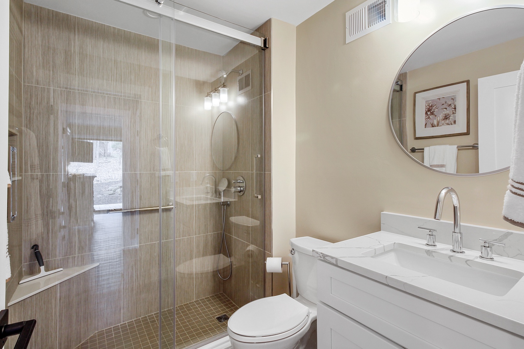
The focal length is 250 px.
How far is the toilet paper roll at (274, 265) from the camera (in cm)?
183.6
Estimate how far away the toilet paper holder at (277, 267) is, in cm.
193.9
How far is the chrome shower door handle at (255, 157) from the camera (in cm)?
204.3
